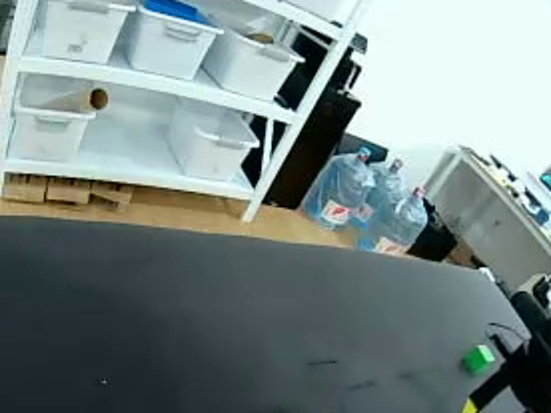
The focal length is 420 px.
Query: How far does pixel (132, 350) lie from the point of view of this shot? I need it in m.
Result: Roughly 0.305 m
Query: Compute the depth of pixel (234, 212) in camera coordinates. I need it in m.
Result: Roughly 1.938 m
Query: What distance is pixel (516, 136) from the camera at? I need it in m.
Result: Roughly 2.832 m
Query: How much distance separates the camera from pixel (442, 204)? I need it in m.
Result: Roughly 3.003 m
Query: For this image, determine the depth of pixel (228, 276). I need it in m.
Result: Roughly 0.437 m
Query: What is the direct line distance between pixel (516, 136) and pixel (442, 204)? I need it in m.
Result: Roughly 0.830 m
